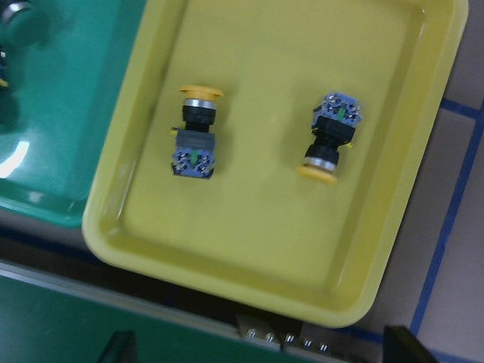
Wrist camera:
[request] Give the fingertip-relative position of the yellow cap at <195, 92>, gripper frame.
[reply] 39 millimeters left, then 119 millimeters up, then 196 millimeters forward
